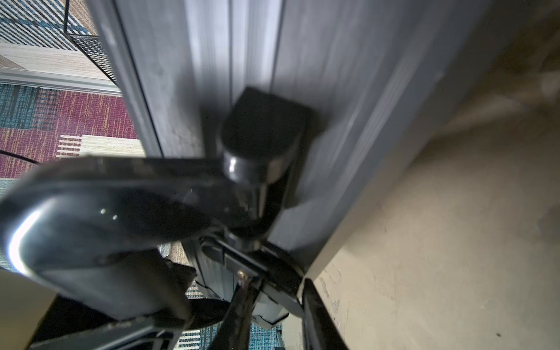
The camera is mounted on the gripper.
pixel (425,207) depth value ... 14.5 cm.
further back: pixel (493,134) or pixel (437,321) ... Pixel (437,321).
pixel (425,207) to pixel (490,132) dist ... 5.8 cm.
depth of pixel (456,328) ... 12.0 cm.
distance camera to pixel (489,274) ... 10.6 cm.
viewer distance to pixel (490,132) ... 10.8 cm.
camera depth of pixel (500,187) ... 10.3 cm.
